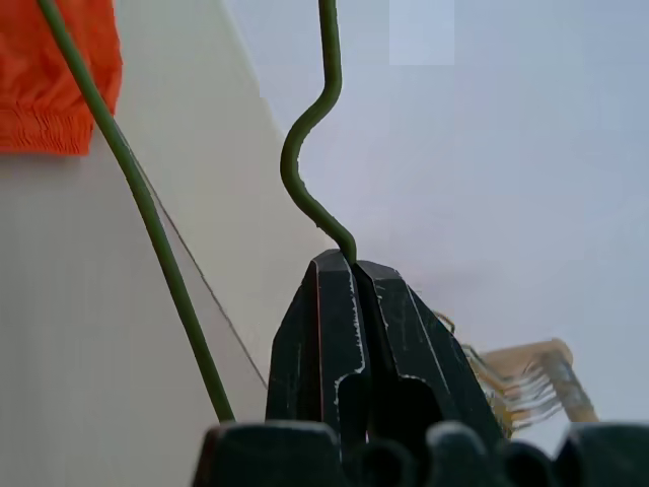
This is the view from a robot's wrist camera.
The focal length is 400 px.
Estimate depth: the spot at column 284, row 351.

0.065m

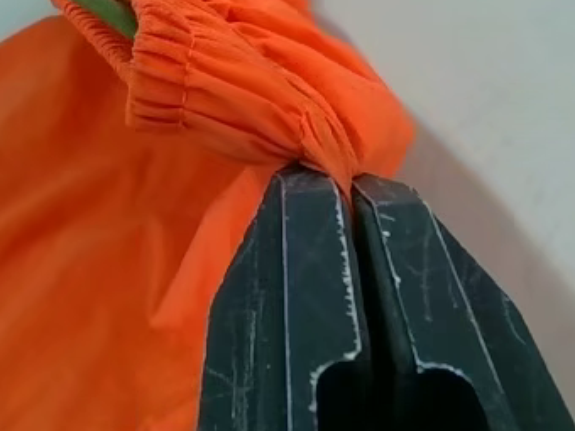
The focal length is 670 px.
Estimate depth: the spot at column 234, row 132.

0.093m

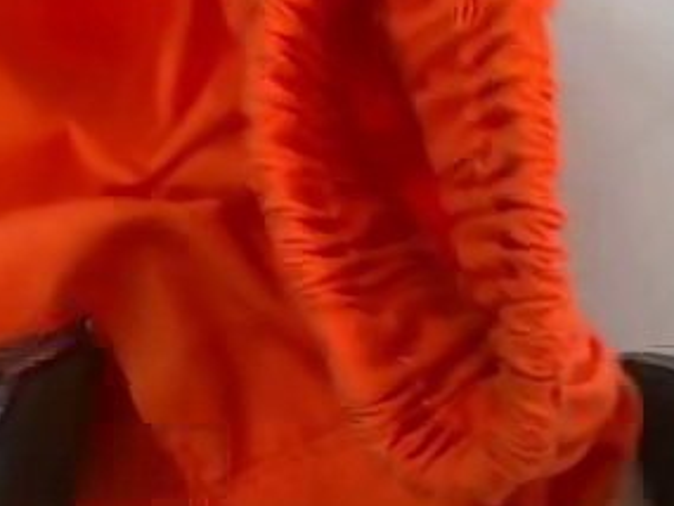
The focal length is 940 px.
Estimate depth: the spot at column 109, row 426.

0.100m

